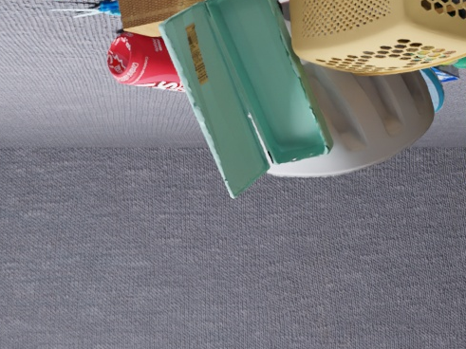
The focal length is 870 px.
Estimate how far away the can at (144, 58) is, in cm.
124.3
